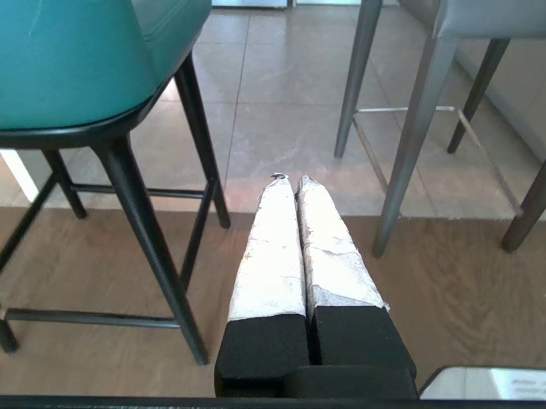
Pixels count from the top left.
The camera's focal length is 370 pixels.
(1) The point at x=34, y=75 vs the point at x=131, y=372: is the first one farther from the camera? Answer yes or no.
Solution: No.
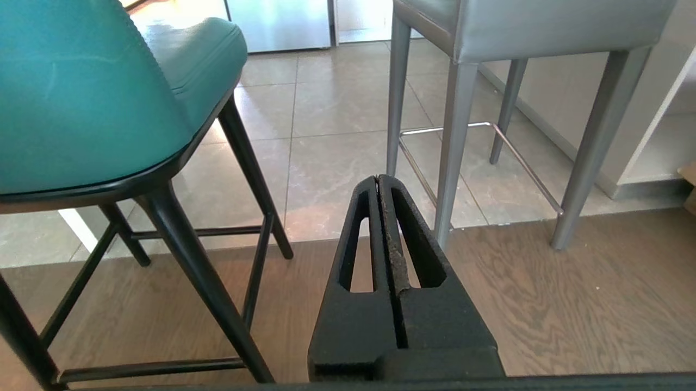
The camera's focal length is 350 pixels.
(2) The teal stool at x=98, y=92 vs the grey stool at x=522, y=27: is the first one farther from the camera? Answer yes or no.
Solution: No.
